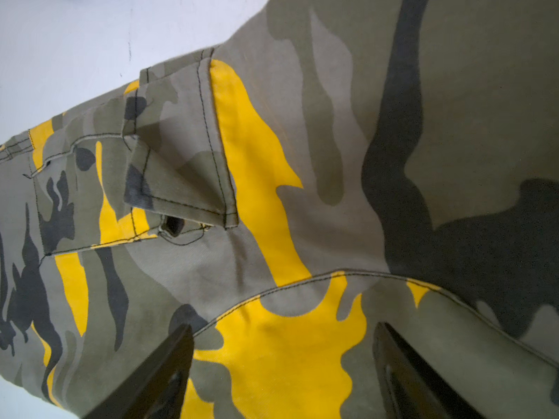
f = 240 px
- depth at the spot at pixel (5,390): 26.8 centimetres
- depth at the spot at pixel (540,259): 8.5 centimetres
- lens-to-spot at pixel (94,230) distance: 18.2 centimetres
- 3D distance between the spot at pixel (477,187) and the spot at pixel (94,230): 23.8 centimetres
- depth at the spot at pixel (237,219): 13.8 centimetres
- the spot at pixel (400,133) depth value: 9.6 centimetres
